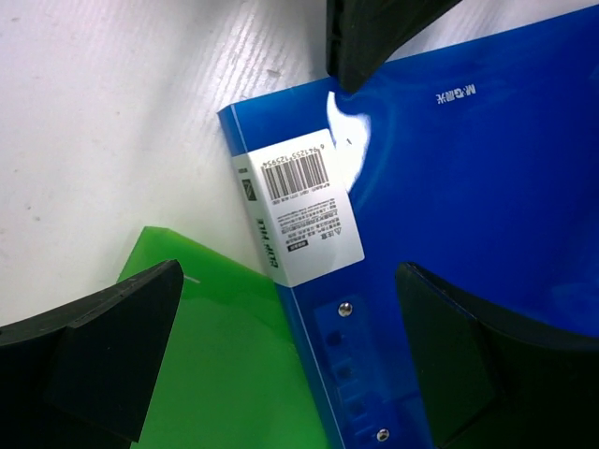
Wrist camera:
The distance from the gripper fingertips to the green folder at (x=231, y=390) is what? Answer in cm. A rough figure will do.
about 10 cm

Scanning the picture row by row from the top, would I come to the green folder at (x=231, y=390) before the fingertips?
no

